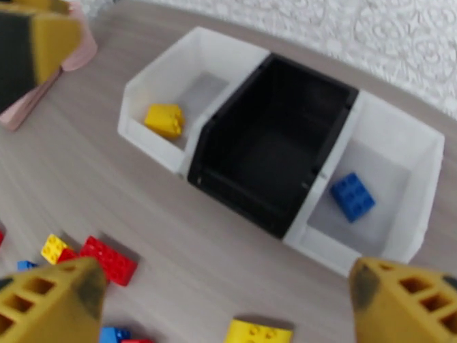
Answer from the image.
Scanning the photo from top to bottom, do you reach the yellow lego at column 243, row 332 before the blue brick at column 348, row 191?
Options: no | yes
no
To lose sight of the blue brick at column 348, row 191 as quickly as possible by panning, which way should the camera go, left or right?
Options: right | left
left
Which gripper side, right or left, should face away from the blue brick at column 348, row 191 for a sideways push, as the camera sees it?
Options: left | right
left
